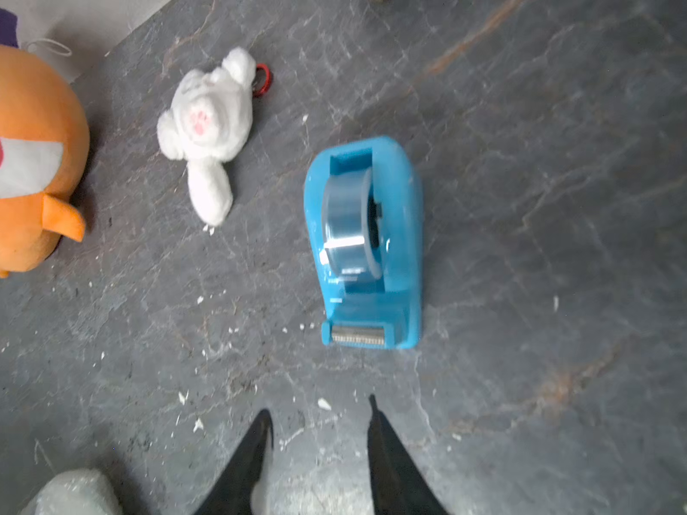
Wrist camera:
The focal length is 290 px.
Would you be wrong to say the orange shark plush is in neither the centre nor the right of the picture?
no
Poking the orange shark plush so it drifts away from the blue tape dispenser: right or left side, as the camera sees it?
right
Would it be accurate to say the blue tape dispenser is farther from the camera than the orange shark plush?
no
If a background remover erased everything farther away than the nearer of the blue tape dispenser and the orange shark plush, would the blue tape dispenser be erased?
no
